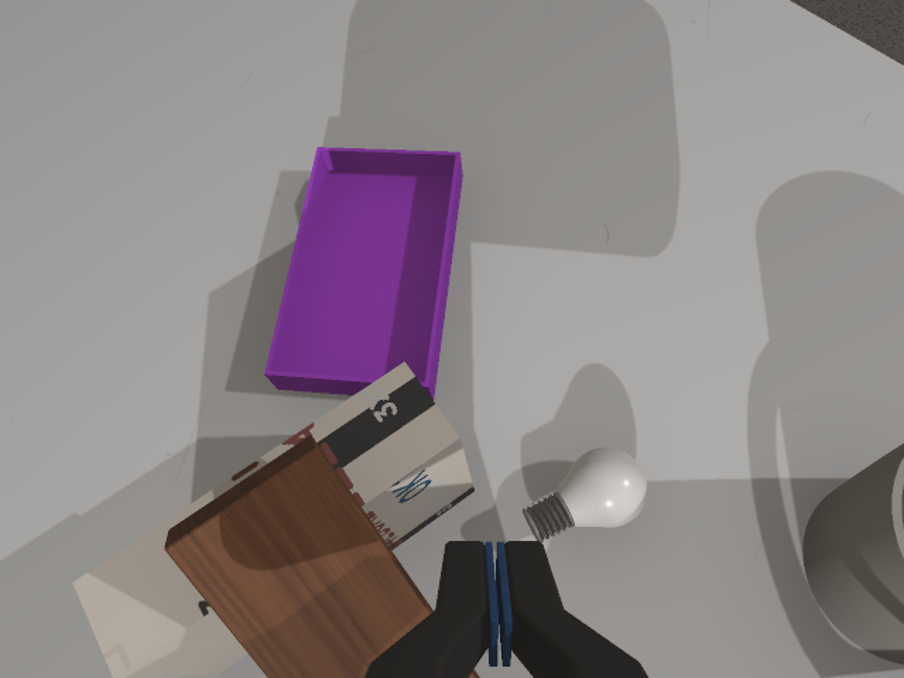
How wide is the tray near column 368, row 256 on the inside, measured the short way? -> 63mm
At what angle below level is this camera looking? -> 65 degrees
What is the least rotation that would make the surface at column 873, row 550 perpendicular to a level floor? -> 1 degree
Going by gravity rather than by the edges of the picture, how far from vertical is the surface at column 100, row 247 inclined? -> 90 degrees
